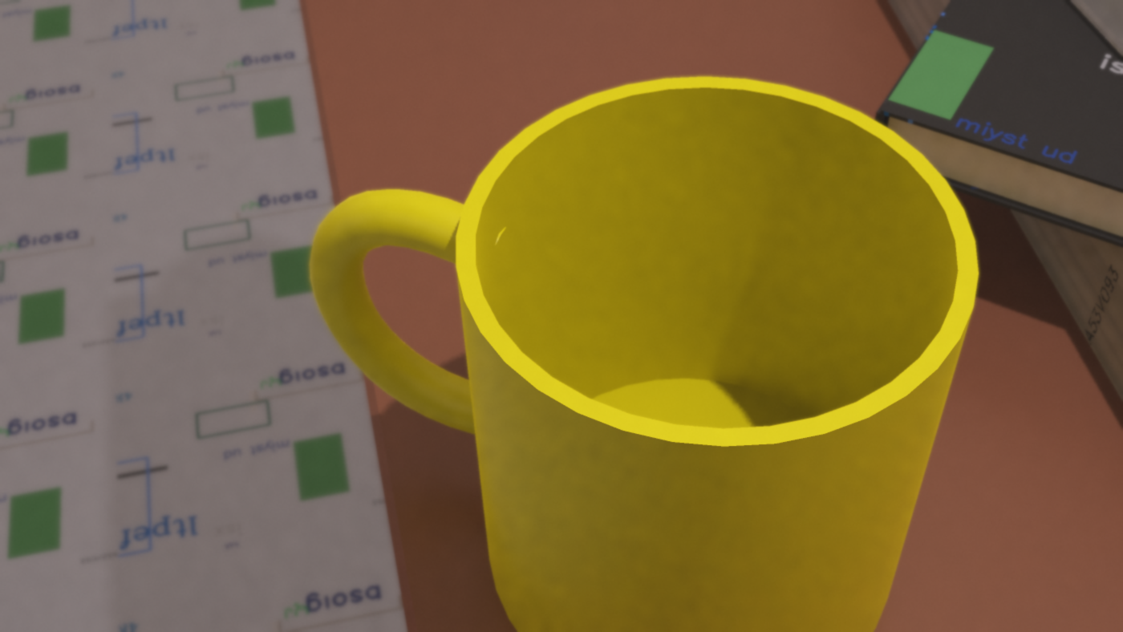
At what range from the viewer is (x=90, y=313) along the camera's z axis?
1498 mm

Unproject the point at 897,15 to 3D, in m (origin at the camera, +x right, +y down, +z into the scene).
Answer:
(0.094, -0.084, 0.385)

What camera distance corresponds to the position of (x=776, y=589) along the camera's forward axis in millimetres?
215

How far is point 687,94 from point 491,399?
0.218ft

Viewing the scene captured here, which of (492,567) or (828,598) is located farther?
(492,567)

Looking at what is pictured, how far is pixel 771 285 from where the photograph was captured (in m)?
0.268

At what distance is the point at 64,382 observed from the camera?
1432 millimetres

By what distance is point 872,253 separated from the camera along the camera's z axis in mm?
243

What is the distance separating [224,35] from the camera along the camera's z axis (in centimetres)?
182.9

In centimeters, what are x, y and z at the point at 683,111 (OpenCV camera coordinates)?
(2.1, -3.6, 24.0)

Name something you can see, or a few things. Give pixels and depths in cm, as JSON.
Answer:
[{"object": "mug", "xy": [688, 320], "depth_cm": 28.1}]

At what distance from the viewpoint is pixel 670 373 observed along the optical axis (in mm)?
293

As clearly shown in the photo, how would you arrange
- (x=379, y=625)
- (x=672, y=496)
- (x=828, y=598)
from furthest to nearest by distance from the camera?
(x=379, y=625) → (x=828, y=598) → (x=672, y=496)

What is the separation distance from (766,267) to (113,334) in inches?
51.91

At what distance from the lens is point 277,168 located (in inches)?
64.91

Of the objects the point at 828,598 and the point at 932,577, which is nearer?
the point at 828,598

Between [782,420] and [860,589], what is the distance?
6.1cm

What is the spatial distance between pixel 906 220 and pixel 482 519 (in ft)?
0.342
